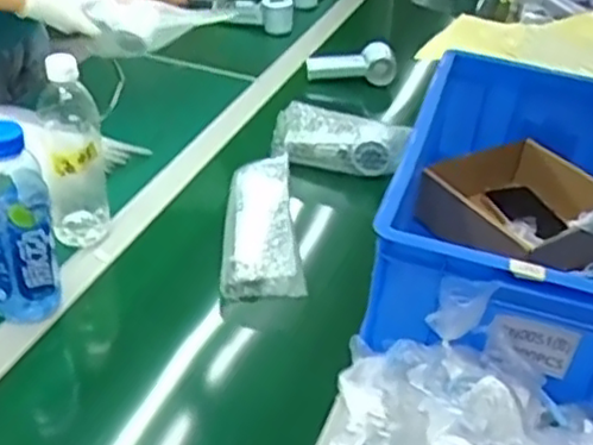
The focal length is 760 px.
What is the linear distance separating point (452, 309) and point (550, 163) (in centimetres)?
41.7

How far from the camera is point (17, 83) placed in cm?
124.7

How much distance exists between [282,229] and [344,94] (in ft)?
1.737

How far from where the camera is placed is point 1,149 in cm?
69.1

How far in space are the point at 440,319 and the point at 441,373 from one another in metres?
0.055

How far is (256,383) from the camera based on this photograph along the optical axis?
0.993 meters

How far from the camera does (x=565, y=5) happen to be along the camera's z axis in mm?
1466

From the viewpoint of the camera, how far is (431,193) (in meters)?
0.941

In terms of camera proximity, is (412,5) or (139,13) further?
(412,5)

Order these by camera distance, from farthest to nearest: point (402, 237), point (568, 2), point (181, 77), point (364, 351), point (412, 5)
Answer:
1. point (412, 5)
2. point (568, 2)
3. point (181, 77)
4. point (364, 351)
5. point (402, 237)

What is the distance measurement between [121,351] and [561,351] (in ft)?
1.906

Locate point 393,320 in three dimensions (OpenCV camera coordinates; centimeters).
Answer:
(9.8, 9.8, 76.3)

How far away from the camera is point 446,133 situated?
3.542 ft

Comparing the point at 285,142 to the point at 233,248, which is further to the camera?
the point at 285,142

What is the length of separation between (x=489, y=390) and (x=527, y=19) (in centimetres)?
97.1

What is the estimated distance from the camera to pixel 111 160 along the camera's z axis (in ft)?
3.439

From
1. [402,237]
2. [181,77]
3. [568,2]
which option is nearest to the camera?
[402,237]

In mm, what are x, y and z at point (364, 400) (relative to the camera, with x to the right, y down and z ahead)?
(65, 170, 724)

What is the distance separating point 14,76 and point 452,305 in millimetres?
865

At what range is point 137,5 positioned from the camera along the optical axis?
1060 millimetres

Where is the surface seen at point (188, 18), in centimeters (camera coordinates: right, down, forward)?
(-15.5, -29.1, 109.9)

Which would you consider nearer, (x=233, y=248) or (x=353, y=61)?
(x=233, y=248)

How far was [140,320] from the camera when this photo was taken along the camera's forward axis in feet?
3.386
